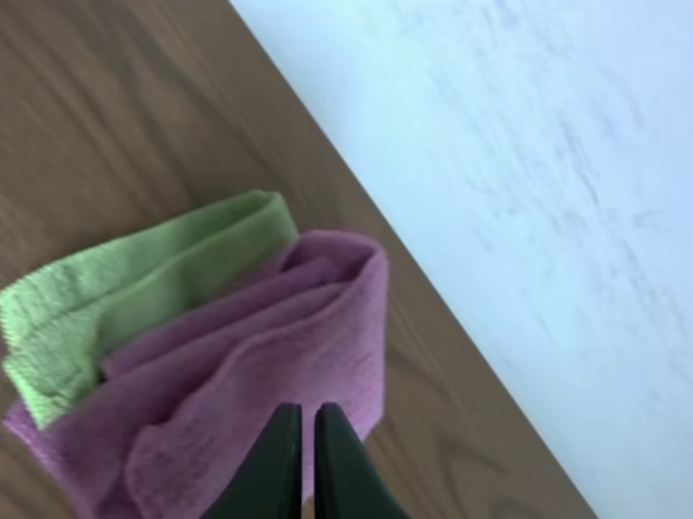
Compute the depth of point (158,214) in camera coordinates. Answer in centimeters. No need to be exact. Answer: The camera is 27 centimeters from point (158,214).
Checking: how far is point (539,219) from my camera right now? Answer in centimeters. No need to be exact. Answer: It's roughly 38 centimeters from the lens.
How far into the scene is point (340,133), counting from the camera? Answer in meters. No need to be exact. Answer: Maybe 0.38 meters.
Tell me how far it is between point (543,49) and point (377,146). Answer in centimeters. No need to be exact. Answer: About 14 centimeters, straight-line.
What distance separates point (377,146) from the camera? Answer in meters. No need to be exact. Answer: Roughly 0.39 meters from the viewpoint.
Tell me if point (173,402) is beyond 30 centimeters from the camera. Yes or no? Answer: no
